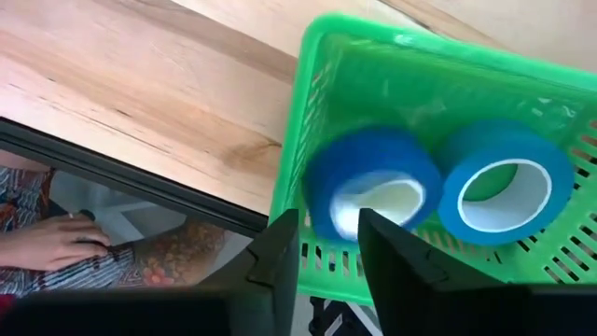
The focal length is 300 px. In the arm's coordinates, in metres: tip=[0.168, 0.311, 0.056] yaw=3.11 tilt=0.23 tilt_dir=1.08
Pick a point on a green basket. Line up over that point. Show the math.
Green basket: at (386, 75)
Going straight down, the gripper lands at: (333, 173)
Offset right in the image ≈ 0.024 m
Offset up in the image ≈ 0.034 m
Image right, in the arm's axes = (cos(yaw), sin(yaw)) = (cos(3.11), sin(3.11)) = (-1.000, 0.032)
Image up, in the arm's axes = (-sin(yaw), cos(yaw)) = (-0.032, -1.000)
Move = offset right × image right + offset up × image up = 0.024 × (-1.000, 0.032) + 0.034 × (-0.032, -1.000) = (-0.025, -0.033) m
New position = tip + move = (0.168, 0.311) + (-0.025, -0.033) = (0.143, 0.278) m
Distance to move = √((-0.025)² + (-0.033)²) = 0.041 m
Lined up before the move (within 0.02 m)? 0.041 ≥ 0.02, so no
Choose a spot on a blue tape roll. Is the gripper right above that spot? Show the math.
Blue tape roll: at (496, 220)
Going straight down, the gripper lands at: (333, 173)
Offset right in the image ≈ 0.094 m
Offset up in the image ≈ -0.041 m
Image right, in the arm's axes = (cos(yaw), sin(yaw)) = (cos(3.11), sin(3.11)) = (-1.000, 0.032)
Image up, in the arm's axes = (-sin(yaw), cos(yaw)) = (-0.032, -1.000)
Move = offset right × image right + offset up × image up = 0.094 × (-1.000, 0.032) + (-0.041) × (-0.032, -1.000) = (-0.093, 0.044) m
New position = tip + move = (0.168, 0.311) + (-0.093, 0.044) = (0.075, 0.355) m
Distance to move = √((-0.093)² + 0.044²) = 0.103 m
Lined up (within 0.02 m)? 0.103 ≥ 0.02, so no
